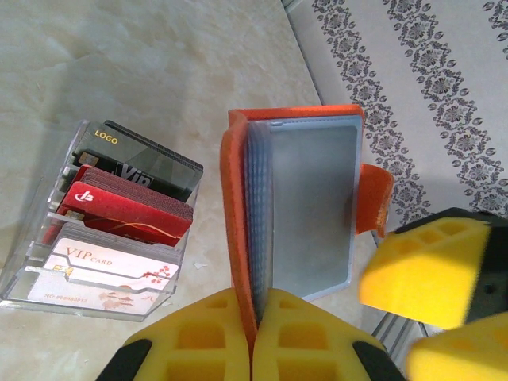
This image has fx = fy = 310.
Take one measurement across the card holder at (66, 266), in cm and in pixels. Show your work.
True size ≈ 11.9 cm
Edge pixels: (29, 208), (178, 271)
Size in the image = √((178 − 29)² + (271 − 208)²) = 162 px
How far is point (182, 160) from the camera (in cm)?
24.9
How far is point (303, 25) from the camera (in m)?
0.753
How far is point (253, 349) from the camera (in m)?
0.061
